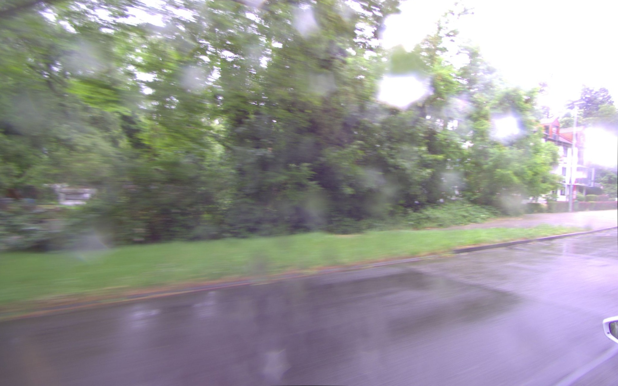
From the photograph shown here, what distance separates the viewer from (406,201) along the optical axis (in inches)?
850

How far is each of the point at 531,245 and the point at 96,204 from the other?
15.4 m

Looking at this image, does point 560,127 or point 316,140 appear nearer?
point 316,140

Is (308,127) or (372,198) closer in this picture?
(372,198)

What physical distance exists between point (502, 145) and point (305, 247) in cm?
1533

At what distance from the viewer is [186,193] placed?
514 inches

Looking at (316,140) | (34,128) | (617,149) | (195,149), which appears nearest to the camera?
(195,149)

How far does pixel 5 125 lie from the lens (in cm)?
2301

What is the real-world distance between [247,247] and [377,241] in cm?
317

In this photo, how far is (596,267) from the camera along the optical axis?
6583mm

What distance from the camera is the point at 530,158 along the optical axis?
1898 cm

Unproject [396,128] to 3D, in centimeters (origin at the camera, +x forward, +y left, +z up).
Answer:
(1594, -426, 325)

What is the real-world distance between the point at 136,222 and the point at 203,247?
244 inches

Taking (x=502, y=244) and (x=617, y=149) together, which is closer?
(x=502, y=244)

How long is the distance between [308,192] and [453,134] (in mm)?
8705

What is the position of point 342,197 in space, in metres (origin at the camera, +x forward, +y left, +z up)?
(15.34, -1.50, -0.09)

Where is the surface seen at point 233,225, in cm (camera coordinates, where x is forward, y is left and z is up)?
(1310, 320, -118)

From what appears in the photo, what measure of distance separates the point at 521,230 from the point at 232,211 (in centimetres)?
1063

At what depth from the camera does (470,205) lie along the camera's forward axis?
18.4 meters

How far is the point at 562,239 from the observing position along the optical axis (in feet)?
41.8

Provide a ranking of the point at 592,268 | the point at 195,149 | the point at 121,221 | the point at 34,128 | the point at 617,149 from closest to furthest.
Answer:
1. the point at 592,268
2. the point at 121,221
3. the point at 195,149
4. the point at 34,128
5. the point at 617,149

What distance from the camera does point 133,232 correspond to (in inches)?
446

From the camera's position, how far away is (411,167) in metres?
14.1
